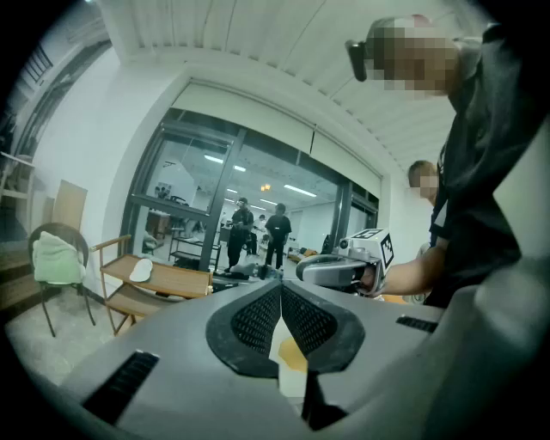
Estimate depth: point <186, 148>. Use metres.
1.21 m
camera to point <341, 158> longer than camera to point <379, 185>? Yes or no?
No
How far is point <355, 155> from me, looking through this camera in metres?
1.79 m
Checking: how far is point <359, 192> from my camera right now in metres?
1.95 m
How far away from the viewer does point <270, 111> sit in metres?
1.32 m
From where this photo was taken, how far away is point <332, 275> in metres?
0.16 m
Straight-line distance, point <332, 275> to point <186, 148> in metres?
1.77 m
